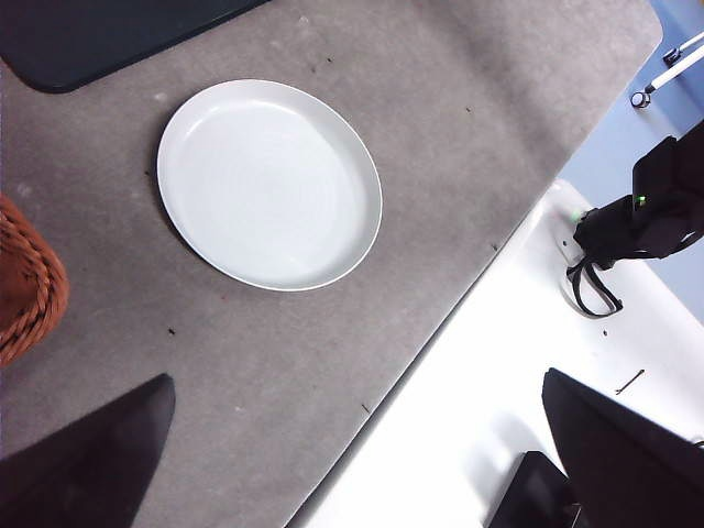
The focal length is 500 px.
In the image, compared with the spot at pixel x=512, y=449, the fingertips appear higher.
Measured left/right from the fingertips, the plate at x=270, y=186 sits 3 inches to the left.
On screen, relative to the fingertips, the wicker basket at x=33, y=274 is higher.
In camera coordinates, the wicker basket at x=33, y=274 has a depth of 11 inches.
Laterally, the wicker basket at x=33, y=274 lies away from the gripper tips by 7 inches to the left.
